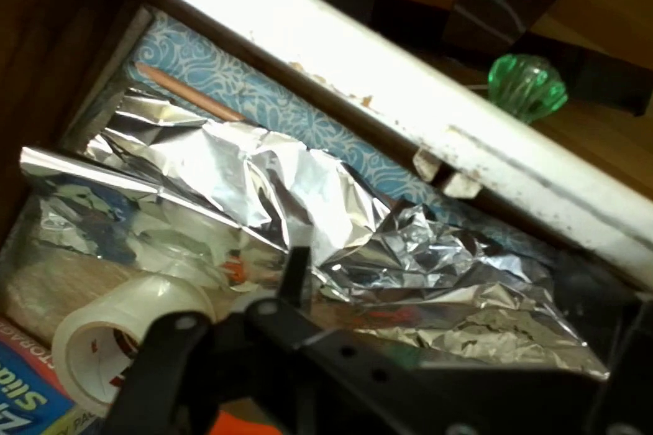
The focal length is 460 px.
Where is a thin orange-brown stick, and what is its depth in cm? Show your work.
Pixel: (191, 93)
Opposite edges: (134, 64), (238, 121)
Size in the image = sqrt((238 - 134)^2 + (121 - 64)^2) = 119 px
True size: about 6.4 cm
Distance = focal length * true size / size in the image = 460 * 6.4 / 119 = 24.7 cm
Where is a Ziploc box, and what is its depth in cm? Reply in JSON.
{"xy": [2, 380], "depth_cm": 22.5}
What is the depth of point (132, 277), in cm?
24.5
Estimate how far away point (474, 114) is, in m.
0.145
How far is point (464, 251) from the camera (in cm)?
20.9
